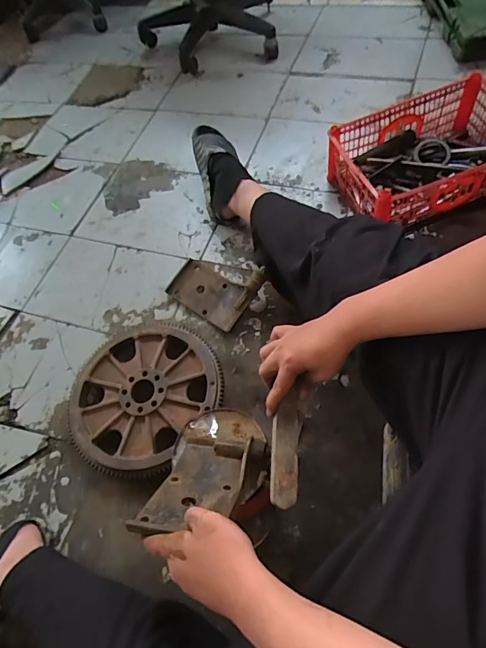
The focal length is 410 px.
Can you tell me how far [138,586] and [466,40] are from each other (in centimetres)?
147.8

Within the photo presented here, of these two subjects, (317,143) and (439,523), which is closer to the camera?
(439,523)

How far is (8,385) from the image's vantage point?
34.71 inches

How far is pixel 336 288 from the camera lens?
0.644 meters

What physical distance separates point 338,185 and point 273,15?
75.7 cm

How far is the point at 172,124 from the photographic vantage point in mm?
1240

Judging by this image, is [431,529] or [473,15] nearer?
[431,529]

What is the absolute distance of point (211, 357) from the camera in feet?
2.728

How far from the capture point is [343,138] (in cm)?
98.3

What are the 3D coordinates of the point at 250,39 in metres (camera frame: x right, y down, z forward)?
(0.025, -0.920, 1.330)

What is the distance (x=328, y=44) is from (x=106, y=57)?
0.781 m

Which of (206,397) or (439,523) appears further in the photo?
(206,397)

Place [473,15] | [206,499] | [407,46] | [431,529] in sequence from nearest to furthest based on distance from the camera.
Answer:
[431,529], [206,499], [473,15], [407,46]

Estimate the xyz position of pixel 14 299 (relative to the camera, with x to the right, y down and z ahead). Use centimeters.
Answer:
(-54.8, -5.8, 98.5)

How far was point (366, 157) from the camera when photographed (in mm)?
1006

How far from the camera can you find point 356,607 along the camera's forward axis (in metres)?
0.375

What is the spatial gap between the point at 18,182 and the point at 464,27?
51.58 inches

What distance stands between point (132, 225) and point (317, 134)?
1.843 ft

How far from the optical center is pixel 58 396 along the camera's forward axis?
0.865 m

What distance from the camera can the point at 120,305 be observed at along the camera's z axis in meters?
0.953

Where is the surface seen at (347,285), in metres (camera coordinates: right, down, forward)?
(0.159, -0.058, 0.626)

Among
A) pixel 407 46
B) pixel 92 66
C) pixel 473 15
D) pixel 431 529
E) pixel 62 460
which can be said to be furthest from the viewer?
pixel 92 66

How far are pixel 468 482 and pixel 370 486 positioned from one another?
350 millimetres
